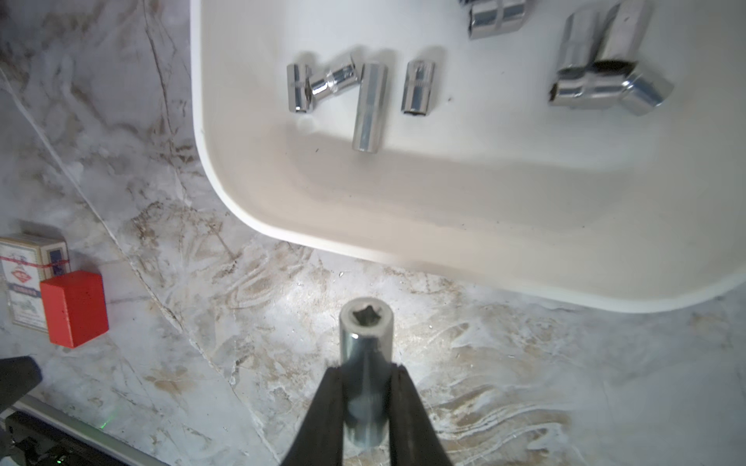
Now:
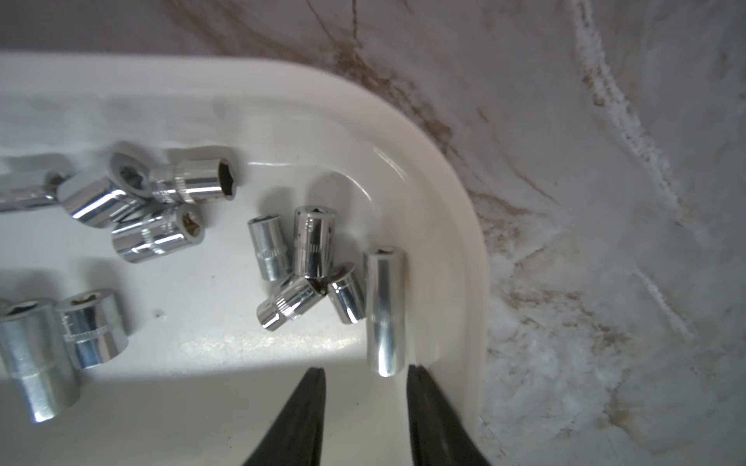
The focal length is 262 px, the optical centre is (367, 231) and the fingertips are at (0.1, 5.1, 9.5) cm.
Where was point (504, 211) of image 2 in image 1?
out of view
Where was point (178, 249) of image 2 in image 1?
[501, 33]
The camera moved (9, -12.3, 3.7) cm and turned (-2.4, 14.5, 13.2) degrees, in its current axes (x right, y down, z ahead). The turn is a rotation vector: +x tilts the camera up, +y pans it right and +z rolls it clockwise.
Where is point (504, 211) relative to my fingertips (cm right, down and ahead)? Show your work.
In image 1: out of view, so can't triangulate
Depth by eye ≈ 12.9 cm
Right of the camera = (x - centre x) · depth / focal length = (504 - 367) · 12.9 / 262 = 6.7 cm
Down from the camera = (y - centre y) · depth / focal length = (211 - 231) · 12.9 / 262 = -1.0 cm
From the fingertips = (right, down, depth) - fingertips = (6.7, -1.0, 12.9) - (0.1, 5.1, 9.5) = (6.6, -6.1, 3.4) cm
Would the fingertips close on that exact spot? no
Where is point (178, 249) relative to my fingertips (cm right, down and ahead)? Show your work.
In image 1: (501, 33)
Lens distortion: small
Corrected for the turn = (501, 33) rotated by (2.4, -14.5, -13.2) degrees = (383, 13)
Shift in y = 13 - 249 = -236 px
Pixels from centre = 13 - 231 = -218 px
Depth = (focal length · move down - pixels from centre · move ahead) / shift = (262 · (-12.3) - (-218) · 3.7) / (-236) = (-3222.6 - (-806.6)) / (-236) = -2416 / (-236) = 10.2 cm
Right of the camera = (x - centre x) · depth / focal length = (178 - 367) · 10.2 / 262 = -7.4 cm
Down from the camera = (y - centre y) · depth / focal length = (249 - 231) · 10.2 / 262 = 0.7 cm
From the fingertips = (right, down, depth) - fingertips = (-7.4, 0.7, 10.2) - (0.1, 5.1, 9.5) = (-7.5, -4.4, 0.7) cm
Would the fingertips close on that exact spot? no
